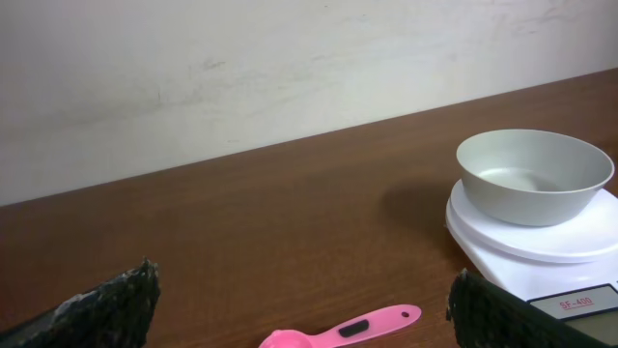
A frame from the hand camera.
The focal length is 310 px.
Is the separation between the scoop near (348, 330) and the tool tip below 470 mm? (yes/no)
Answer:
Yes
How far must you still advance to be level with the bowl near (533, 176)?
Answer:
Roughly 226 mm
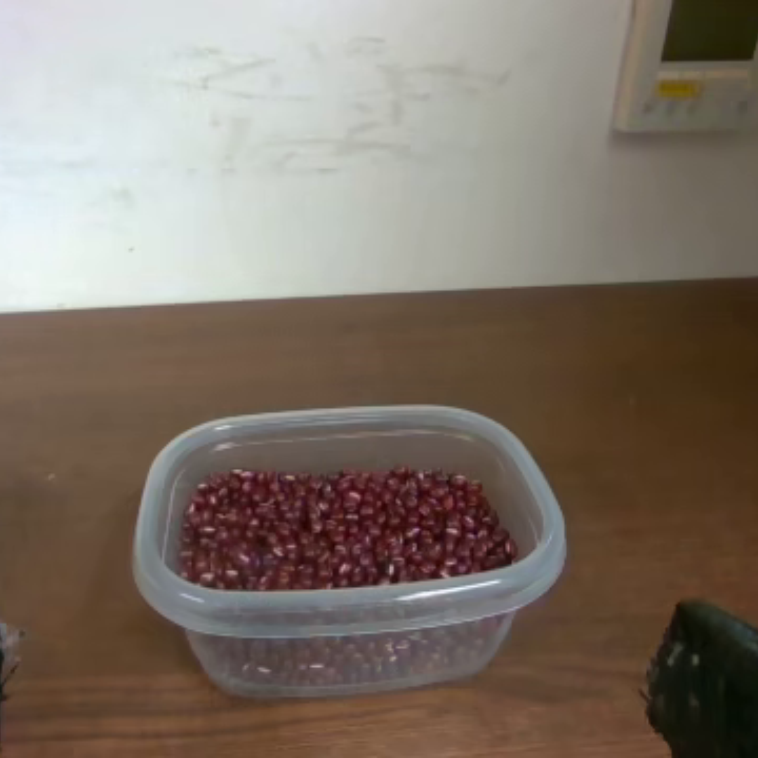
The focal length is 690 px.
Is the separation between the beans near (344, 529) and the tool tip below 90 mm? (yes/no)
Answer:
No
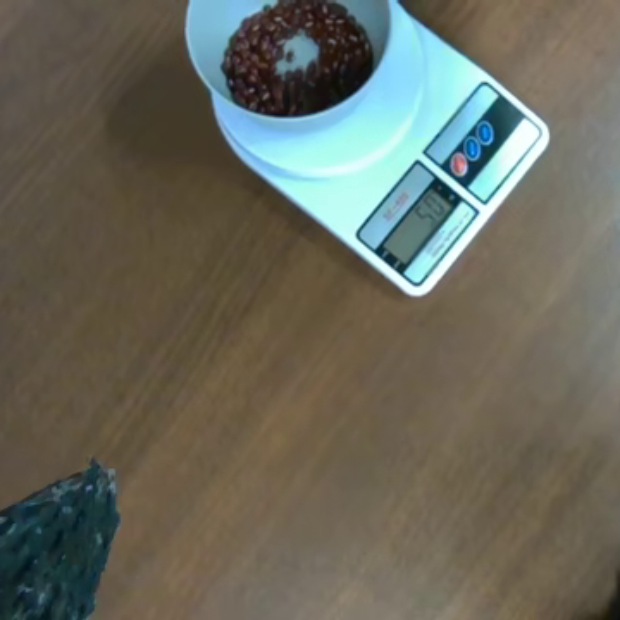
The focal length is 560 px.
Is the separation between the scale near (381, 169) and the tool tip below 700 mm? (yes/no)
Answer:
Yes
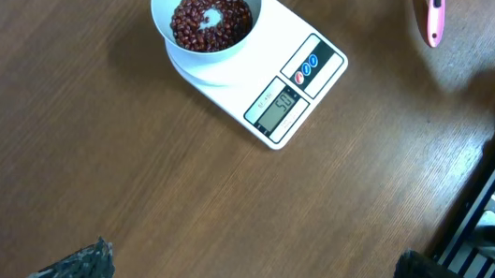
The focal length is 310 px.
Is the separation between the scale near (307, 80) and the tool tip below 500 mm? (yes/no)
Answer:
Yes
